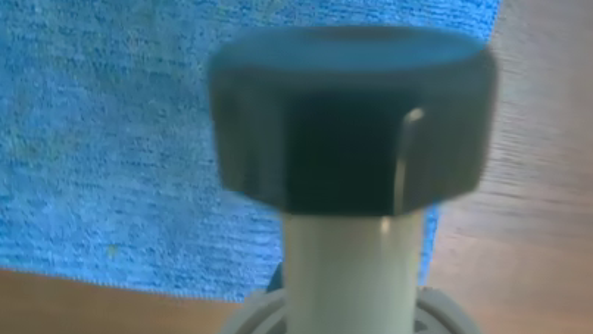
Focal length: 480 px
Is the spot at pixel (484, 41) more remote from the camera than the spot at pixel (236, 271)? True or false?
false

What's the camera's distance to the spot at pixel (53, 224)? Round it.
Somewhere near 27 cm.

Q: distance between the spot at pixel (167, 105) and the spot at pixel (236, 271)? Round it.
About 10 cm.

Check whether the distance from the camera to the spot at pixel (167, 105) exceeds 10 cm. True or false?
true

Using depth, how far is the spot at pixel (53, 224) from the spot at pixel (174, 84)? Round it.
Close to 11 cm.

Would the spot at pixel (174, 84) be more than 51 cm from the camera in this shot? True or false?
false

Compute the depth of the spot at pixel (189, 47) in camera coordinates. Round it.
It's roughly 24 cm from the lens.

